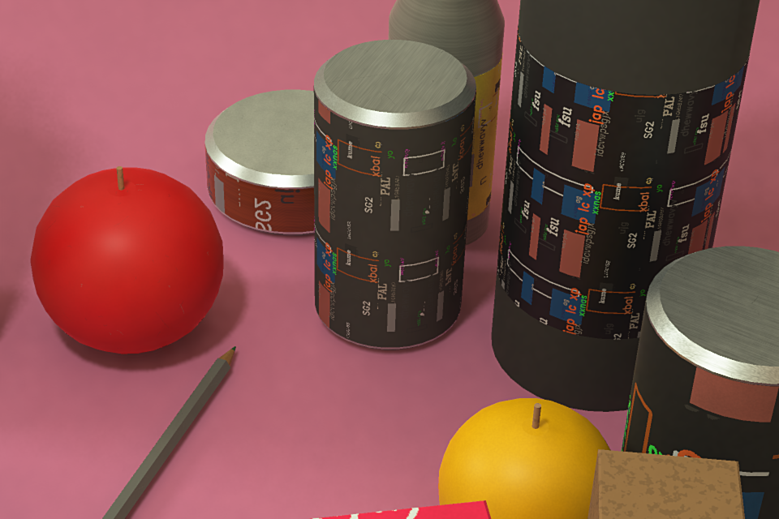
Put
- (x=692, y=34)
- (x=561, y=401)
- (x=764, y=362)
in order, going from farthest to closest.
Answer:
1. (x=561, y=401)
2. (x=692, y=34)
3. (x=764, y=362)

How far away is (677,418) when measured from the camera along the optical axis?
531 mm

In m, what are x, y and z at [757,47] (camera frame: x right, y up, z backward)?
(0.214, 0.123, -0.899)

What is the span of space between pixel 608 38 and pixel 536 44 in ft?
0.111

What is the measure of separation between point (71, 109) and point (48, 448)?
258 millimetres

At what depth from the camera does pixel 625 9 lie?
53.5cm

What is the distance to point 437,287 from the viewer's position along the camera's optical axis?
25.94 inches

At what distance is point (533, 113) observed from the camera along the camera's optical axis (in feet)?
1.918

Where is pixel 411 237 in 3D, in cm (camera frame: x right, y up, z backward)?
(0.9, 0.9, -63.5)

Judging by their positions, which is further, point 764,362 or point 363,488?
point 363,488

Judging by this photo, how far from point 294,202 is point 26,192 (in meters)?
0.141

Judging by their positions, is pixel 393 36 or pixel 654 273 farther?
pixel 393 36

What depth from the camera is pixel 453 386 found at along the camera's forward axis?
65.9 centimetres

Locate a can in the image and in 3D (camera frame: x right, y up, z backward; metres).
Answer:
(391, 191), at (0.001, 0.027, -0.620)

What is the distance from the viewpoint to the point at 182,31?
896mm

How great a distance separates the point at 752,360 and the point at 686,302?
0.113 ft

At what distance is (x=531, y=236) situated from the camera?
0.614 meters

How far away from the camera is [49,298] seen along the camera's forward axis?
0.637 meters
